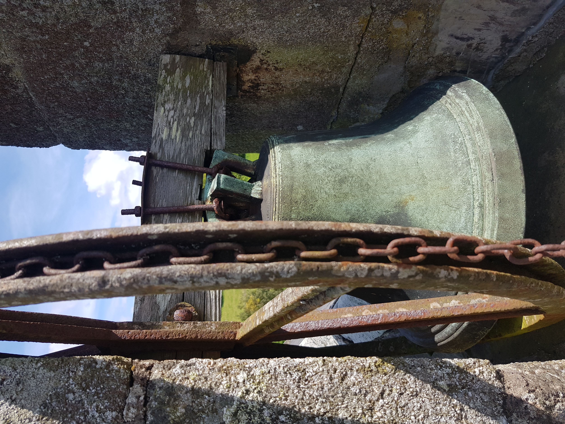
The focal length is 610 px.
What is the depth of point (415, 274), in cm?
61.9
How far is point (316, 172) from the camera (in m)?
0.881
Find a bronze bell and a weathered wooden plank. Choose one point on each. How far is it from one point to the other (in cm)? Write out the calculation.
Bronze bell: pixel (396, 181), depth ≈ 88.4 cm
Weathered wooden plank: pixel (183, 147), depth ≈ 97.9 cm
Offset in the image plane ≈ 32.9 cm
Depth offset = 97.9 - 88.4 = 9.5 cm
Total distance = sqrt(offset in the image plane^2 + depth offset^2) = sqrt(32.9^2 + 9.5^2) = 34.2 cm
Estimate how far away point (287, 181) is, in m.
0.865
